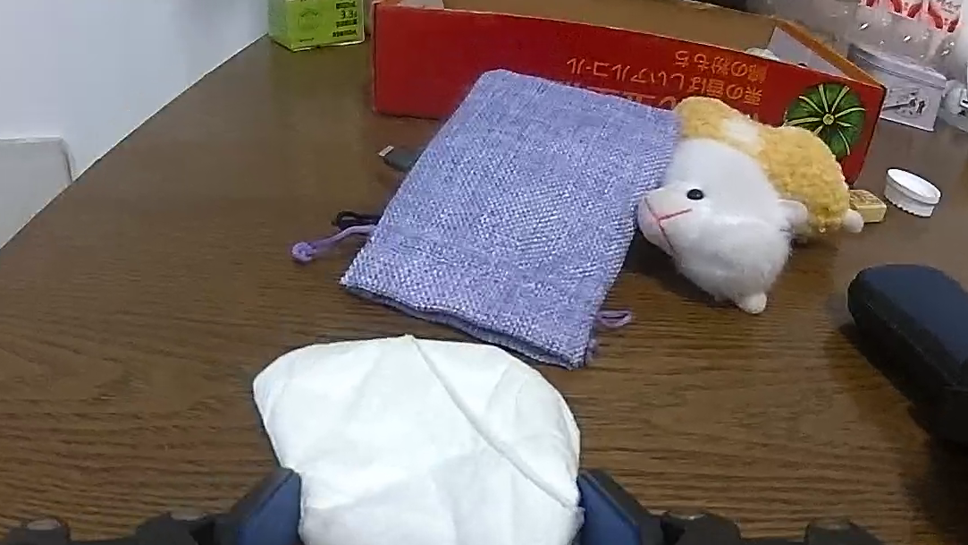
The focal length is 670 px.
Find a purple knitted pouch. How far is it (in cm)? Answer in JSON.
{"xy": [506, 235], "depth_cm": 23.8}
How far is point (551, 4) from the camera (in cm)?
54.4
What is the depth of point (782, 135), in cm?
27.6
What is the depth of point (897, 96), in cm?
52.9
